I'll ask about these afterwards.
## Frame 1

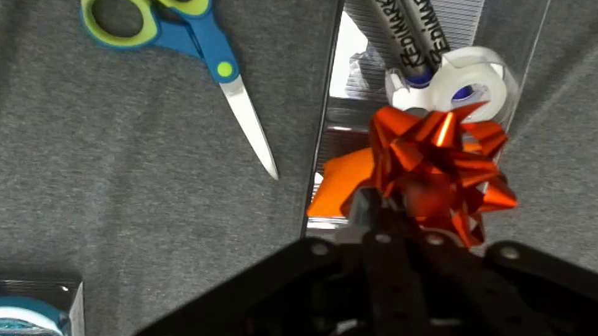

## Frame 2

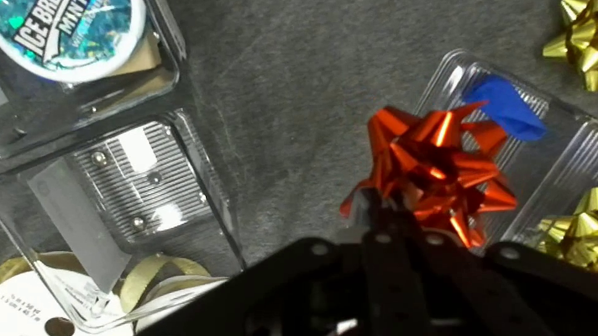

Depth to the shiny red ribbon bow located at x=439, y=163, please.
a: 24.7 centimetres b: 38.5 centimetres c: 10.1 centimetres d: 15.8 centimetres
d
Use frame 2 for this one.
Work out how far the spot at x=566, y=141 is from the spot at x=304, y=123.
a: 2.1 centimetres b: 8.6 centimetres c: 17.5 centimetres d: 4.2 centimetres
c
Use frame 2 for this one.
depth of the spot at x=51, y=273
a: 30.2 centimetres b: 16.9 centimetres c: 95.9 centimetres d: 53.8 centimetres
a
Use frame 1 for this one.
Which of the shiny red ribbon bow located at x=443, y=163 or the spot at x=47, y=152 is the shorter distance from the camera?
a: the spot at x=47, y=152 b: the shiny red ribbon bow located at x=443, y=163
b
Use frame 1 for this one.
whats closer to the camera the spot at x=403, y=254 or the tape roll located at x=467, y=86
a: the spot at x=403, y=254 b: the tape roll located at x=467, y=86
a
